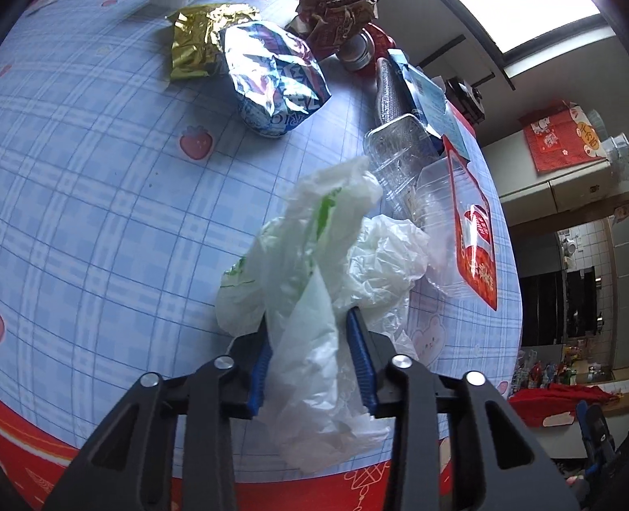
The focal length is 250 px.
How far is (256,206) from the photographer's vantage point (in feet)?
0.54

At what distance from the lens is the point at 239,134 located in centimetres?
16.5

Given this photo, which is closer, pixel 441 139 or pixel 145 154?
pixel 145 154

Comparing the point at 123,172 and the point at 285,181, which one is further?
the point at 285,181

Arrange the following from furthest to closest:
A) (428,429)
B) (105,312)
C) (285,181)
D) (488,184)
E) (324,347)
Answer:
(488,184) > (285,181) > (105,312) > (324,347) > (428,429)

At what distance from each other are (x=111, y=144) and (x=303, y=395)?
0.605 ft

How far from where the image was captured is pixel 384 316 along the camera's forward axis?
11.8cm

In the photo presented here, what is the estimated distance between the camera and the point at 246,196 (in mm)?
161

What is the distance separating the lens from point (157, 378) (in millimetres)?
60

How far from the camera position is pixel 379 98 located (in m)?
0.23

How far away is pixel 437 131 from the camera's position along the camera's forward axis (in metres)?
0.26

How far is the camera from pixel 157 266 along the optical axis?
124 mm

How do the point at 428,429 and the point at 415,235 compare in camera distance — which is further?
the point at 415,235

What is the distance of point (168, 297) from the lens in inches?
4.93

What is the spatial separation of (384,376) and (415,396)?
0.047 ft

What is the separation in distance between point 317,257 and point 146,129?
0.15 m

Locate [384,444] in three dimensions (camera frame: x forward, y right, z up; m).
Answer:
(0.182, 0.067, -0.179)

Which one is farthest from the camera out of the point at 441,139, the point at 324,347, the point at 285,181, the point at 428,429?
the point at 441,139

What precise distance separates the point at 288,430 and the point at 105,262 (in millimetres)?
131

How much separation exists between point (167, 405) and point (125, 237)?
10.5 centimetres

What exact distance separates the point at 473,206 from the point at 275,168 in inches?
8.07

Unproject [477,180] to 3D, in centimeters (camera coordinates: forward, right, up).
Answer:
(40.0, 32.1, 14.7)

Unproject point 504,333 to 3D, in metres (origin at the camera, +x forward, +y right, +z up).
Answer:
(0.319, 0.322, -0.132)
